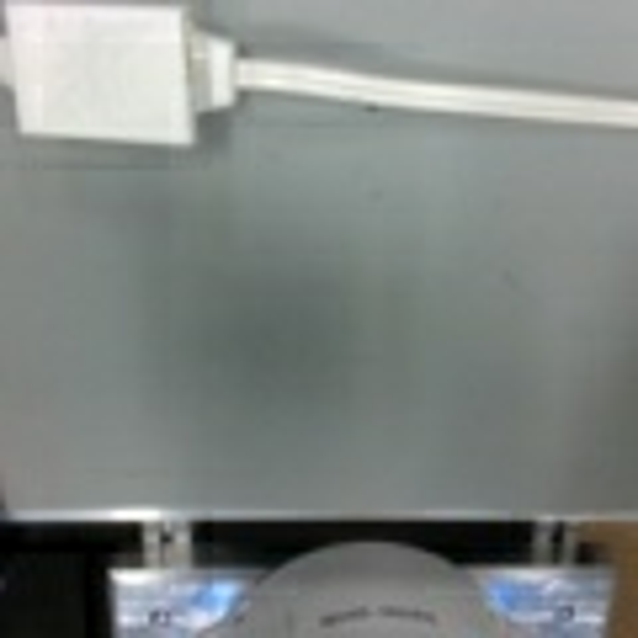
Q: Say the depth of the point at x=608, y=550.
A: 408 mm.
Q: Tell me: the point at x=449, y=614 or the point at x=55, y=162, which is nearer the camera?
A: The point at x=55, y=162.
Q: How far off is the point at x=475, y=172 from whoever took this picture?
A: 229 mm.
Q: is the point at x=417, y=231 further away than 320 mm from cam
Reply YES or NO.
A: NO.
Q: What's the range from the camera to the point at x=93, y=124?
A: 194 mm.
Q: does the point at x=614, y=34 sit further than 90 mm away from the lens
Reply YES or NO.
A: YES.
